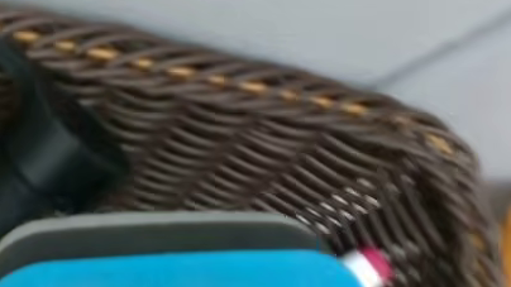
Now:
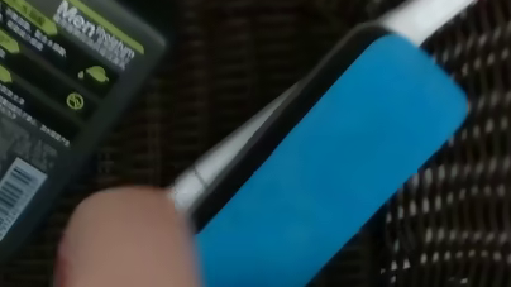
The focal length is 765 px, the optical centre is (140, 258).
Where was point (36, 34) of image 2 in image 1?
out of view
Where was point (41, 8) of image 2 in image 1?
out of view
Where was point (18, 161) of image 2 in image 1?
out of view
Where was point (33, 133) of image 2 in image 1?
out of view
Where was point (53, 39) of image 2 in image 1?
out of view
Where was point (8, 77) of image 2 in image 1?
out of view
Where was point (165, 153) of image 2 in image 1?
out of view
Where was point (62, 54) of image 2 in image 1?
out of view
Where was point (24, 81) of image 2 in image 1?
out of view
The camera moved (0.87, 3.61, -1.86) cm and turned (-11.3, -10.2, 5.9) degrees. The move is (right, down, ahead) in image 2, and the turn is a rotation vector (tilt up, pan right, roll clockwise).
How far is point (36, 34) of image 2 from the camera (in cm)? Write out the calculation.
Same point in image 1: out of view, so can't triangulate
Depth ~ 20.1 cm
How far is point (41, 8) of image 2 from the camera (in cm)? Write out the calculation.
Same point in image 1: out of view, so can't triangulate
Depth ~ 19.7 cm
